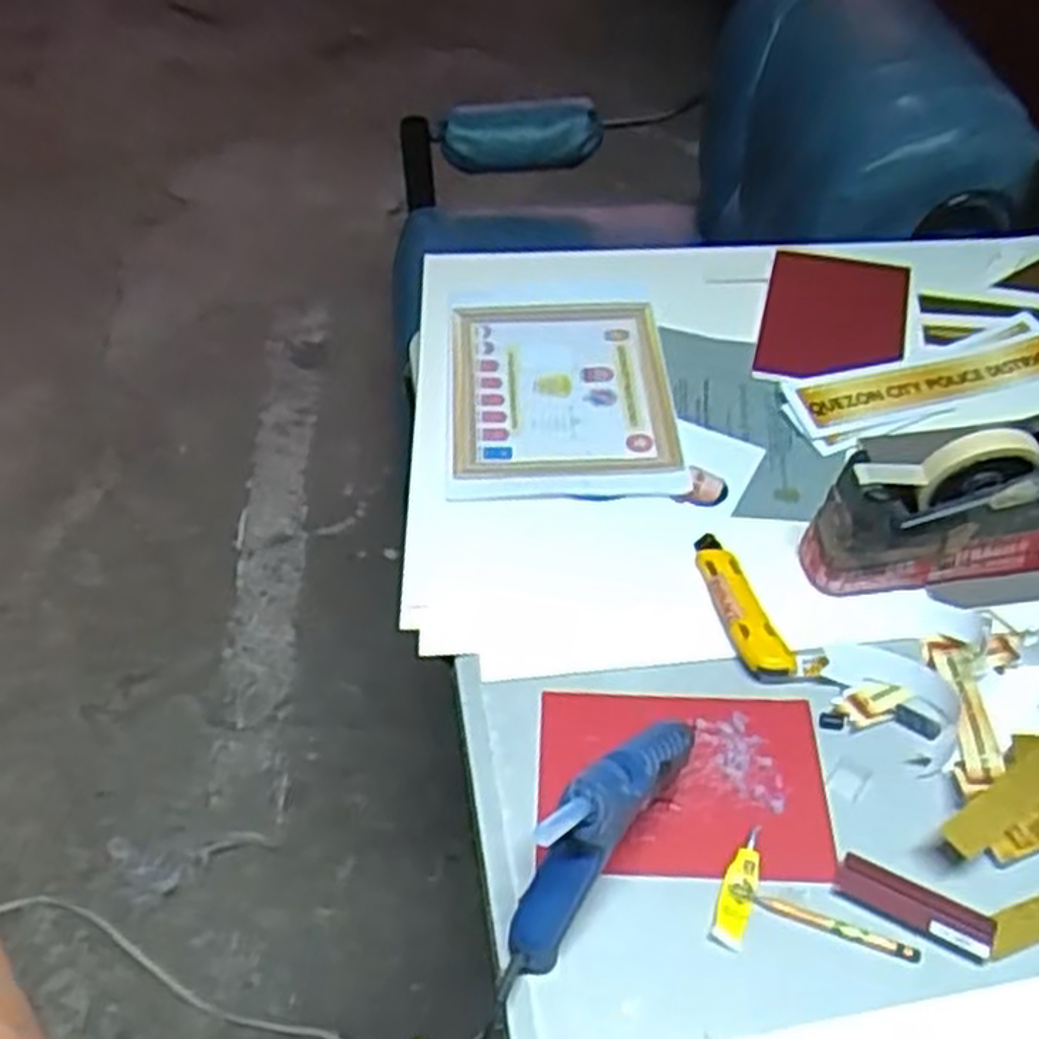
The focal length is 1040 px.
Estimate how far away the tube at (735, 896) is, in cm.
66.0
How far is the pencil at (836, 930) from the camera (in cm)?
64.0
